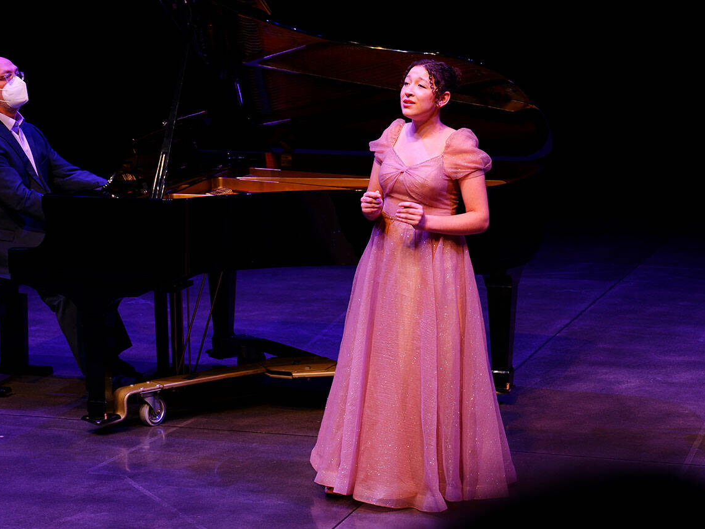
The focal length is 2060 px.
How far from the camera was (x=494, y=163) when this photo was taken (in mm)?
9590

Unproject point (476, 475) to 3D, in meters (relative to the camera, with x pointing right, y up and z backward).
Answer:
(0.39, -0.66, -6.48)

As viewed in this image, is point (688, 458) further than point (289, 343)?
No

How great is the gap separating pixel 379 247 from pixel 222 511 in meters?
0.97

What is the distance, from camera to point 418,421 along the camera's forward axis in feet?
20.8

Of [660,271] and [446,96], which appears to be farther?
[660,271]

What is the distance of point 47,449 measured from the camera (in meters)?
7.58

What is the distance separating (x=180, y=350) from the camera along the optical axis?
8.90 meters

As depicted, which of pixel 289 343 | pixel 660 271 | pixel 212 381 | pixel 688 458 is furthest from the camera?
pixel 660 271

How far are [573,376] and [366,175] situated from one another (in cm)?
135

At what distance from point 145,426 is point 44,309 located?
13.6 feet

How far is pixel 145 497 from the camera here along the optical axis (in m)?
6.65

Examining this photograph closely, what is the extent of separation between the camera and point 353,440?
6.38 m

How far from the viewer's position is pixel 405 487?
6.37 meters

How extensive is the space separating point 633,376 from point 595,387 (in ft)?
1.09

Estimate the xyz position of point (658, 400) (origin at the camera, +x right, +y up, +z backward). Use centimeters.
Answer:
(129, -58, -871)

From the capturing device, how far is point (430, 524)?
616 centimetres

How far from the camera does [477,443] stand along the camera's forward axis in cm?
647

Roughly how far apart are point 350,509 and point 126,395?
1857mm

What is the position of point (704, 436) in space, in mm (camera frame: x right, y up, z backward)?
(1332, -651, -7801)

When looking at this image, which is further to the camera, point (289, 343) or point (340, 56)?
point (289, 343)

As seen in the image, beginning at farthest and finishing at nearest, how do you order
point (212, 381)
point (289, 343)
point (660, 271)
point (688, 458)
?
point (660, 271)
point (289, 343)
point (212, 381)
point (688, 458)

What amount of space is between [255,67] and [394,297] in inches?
125
